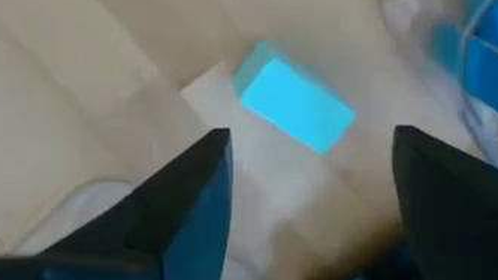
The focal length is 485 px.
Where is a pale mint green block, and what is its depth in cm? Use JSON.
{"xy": [295, 105], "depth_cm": 25.4}
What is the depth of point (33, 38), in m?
0.246
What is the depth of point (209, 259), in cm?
8.5
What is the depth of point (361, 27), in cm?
27.2
